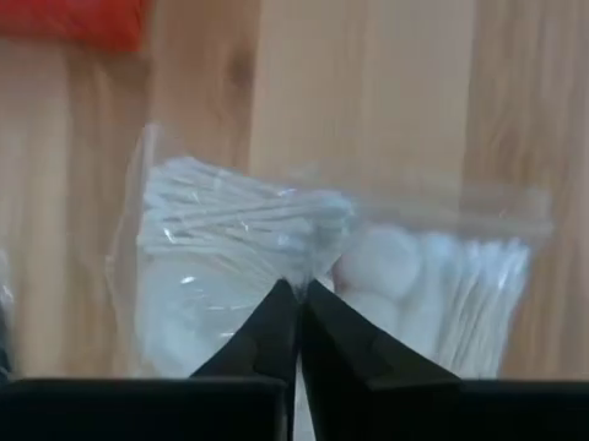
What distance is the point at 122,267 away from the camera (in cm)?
16.4

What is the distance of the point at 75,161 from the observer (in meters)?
0.165

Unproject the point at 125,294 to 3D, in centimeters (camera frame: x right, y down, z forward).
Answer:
(-7.2, 3.2, 16.4)

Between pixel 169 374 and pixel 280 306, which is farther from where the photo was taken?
pixel 169 374

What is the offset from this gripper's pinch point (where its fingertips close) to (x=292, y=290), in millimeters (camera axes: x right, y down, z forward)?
(-2, -3, -13)

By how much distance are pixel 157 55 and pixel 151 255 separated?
0.281ft

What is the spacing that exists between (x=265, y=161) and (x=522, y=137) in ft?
0.341

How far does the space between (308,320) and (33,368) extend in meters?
0.144

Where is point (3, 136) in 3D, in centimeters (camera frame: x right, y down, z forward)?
(-12.9, -3.7, 16.5)

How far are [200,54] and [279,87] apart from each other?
3.7 cm

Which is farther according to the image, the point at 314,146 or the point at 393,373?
the point at 314,146

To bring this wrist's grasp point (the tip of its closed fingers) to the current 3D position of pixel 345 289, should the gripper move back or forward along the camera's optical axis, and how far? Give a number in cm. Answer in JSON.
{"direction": "forward", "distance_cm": 4.6}

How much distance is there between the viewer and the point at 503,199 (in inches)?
6.52

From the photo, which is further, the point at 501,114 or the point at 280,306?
the point at 501,114

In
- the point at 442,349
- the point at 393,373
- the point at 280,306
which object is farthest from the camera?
the point at 442,349

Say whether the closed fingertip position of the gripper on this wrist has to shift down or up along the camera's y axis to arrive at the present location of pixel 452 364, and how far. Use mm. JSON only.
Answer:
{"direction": "down", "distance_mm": 34}

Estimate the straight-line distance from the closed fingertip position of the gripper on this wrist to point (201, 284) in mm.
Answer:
61

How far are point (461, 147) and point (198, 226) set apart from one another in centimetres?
11.1

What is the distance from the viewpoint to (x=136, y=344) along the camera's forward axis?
0.534 feet

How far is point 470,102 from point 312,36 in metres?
0.070

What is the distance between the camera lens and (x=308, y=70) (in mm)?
167

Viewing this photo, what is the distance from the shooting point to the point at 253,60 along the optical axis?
0.167m

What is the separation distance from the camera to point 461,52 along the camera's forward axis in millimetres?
168

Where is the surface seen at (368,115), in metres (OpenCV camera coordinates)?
(0.030, -0.043, 0.167)

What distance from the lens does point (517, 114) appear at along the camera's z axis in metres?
0.167

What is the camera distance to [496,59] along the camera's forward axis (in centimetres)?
16.8

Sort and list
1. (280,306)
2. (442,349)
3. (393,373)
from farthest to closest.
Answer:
1. (442,349)
2. (280,306)
3. (393,373)
